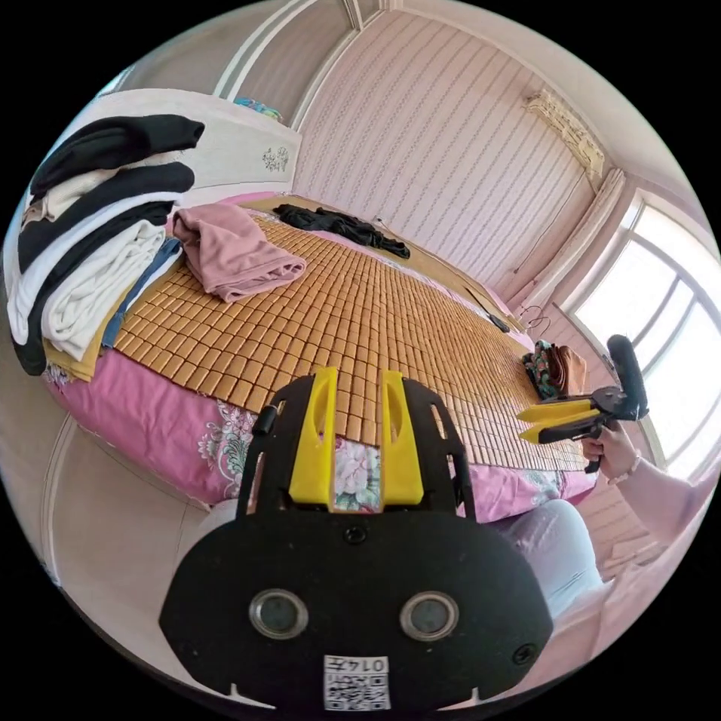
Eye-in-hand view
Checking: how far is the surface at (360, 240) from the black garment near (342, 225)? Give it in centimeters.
12.3 centimeters
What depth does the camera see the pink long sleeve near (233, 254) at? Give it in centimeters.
38.9 centimeters
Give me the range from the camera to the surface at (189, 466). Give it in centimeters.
19.5 centimeters
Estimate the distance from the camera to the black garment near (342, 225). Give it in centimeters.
96.5 centimeters
